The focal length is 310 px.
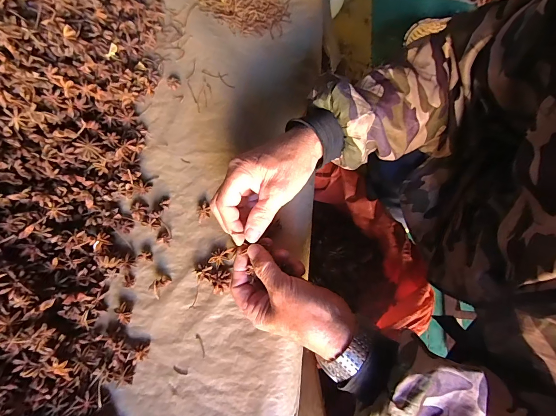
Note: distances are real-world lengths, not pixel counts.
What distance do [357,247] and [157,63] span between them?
491mm

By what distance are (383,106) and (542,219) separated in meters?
0.18

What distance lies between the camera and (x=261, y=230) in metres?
0.32

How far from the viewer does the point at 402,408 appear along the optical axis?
24.4cm

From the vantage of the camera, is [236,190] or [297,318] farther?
[236,190]

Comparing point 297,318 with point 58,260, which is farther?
point 58,260

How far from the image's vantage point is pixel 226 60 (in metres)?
0.48

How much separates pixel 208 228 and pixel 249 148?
12.4 centimetres

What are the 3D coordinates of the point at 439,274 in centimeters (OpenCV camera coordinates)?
(23.3, 9.7, 45.3)

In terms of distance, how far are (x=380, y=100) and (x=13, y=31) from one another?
0.46 m

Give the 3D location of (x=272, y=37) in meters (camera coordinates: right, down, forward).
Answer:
(-0.009, -0.269, 0.496)

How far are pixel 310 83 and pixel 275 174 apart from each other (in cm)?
22.1

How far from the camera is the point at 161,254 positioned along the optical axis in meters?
0.41

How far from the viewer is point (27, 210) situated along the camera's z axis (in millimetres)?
395

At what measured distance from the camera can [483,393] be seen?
0.26 metres

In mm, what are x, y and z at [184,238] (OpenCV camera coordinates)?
(-123, 40, 413)

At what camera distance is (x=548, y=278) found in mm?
222

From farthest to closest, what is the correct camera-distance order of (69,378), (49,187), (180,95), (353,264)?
1. (353,264)
2. (180,95)
3. (49,187)
4. (69,378)

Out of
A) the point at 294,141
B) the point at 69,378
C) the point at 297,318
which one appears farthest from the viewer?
the point at 69,378

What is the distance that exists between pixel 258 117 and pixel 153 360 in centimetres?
33.8

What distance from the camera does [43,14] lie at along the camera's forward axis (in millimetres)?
437

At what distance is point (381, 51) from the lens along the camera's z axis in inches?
45.23

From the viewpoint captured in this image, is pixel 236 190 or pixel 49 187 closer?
pixel 236 190
